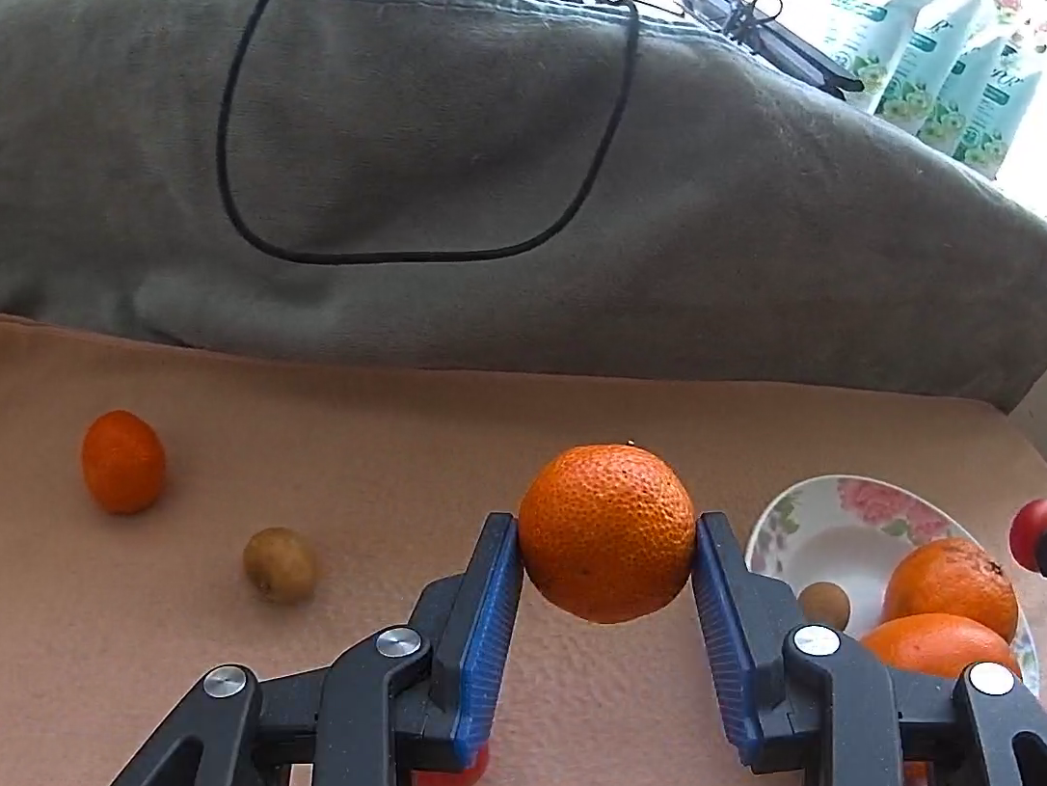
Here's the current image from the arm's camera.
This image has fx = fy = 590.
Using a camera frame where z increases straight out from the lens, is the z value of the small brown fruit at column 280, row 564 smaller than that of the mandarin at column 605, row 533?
no
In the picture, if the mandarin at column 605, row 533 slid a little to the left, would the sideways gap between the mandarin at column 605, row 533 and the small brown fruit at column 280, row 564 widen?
no
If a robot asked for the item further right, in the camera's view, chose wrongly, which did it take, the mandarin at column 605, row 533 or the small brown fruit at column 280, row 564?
the small brown fruit
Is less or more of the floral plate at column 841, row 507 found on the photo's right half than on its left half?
more
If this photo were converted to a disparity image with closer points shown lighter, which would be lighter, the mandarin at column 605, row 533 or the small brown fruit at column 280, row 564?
the mandarin
